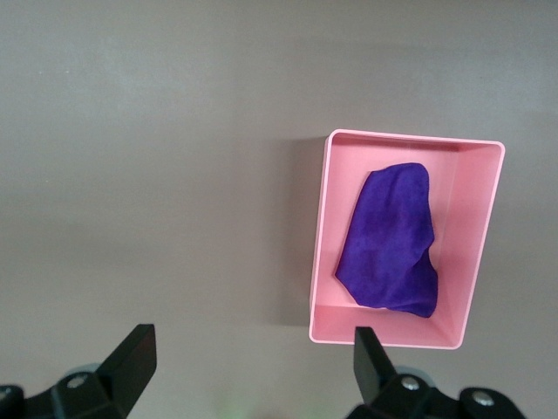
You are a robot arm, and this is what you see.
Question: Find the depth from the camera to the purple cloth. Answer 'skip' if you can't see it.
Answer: Around 56.3 centimeters.

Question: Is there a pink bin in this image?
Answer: Yes.

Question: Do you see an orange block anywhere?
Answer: No.

